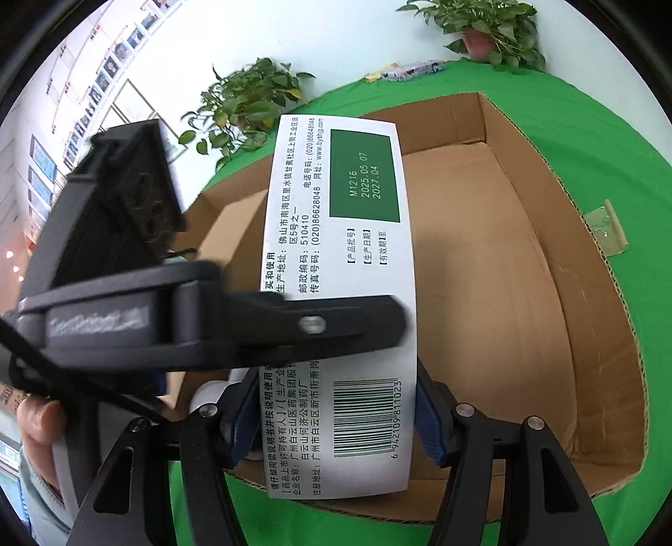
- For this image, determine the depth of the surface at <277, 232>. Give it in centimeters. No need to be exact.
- It's roughly 10 cm from the lens.
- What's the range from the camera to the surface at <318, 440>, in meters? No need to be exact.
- That's 0.09 m.
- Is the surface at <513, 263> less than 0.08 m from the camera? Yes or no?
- No
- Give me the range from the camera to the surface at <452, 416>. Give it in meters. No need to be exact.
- The camera is 0.08 m from the surface at <452, 416>.
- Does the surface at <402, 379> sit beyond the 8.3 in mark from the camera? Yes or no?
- No
